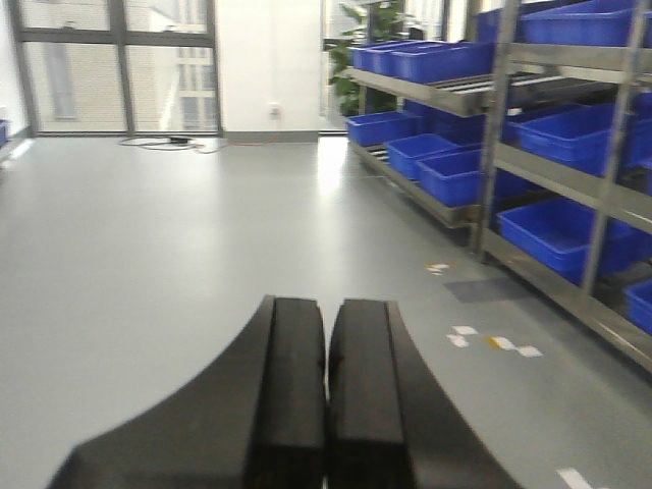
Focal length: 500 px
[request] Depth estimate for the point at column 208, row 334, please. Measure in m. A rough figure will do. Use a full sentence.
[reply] The distance between the lens and the point at column 208, row 334 is 1.7 meters.
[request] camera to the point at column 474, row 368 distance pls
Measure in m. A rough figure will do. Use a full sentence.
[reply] From where the picture was taken, the point at column 474, row 368 is about 1.6 meters away.
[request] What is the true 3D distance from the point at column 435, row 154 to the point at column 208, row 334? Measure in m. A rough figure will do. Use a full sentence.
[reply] The actual distance between the point at column 435, row 154 and the point at column 208, row 334 is close to 1.7 meters.
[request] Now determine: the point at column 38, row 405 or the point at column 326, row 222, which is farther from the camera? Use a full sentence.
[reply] Between the point at column 38, row 405 and the point at column 326, row 222, the greater distance from the camera belongs to the point at column 326, row 222.
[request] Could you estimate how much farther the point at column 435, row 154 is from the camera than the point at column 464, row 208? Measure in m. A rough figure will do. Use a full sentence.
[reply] The extra depth of the point at column 435, row 154 over the point at column 464, row 208 is 0.4 meters.
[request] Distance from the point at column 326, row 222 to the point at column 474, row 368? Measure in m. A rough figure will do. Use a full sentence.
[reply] The point at column 474, row 368 and the point at column 326, row 222 are 1.3 meters apart.
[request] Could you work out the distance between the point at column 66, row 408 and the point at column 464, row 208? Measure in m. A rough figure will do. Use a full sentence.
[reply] The actual distance between the point at column 66, row 408 and the point at column 464, row 208 is close to 1.8 meters.
